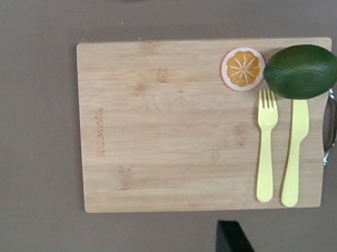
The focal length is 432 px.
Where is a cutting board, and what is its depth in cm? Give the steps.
Location: (168, 126)
Edge pixels: (203, 40), (206, 210)
Apparent size = sqrt((206 - 203)**2 + (210 - 40)**2) = 170 px
Physical size ~ 23.8 cm
Depth = focal length * physical size / apparent size = 432 * 23.8 / 170 = 60.5 cm
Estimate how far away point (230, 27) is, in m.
0.561
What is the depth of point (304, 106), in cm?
56.1
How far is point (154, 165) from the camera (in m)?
0.585
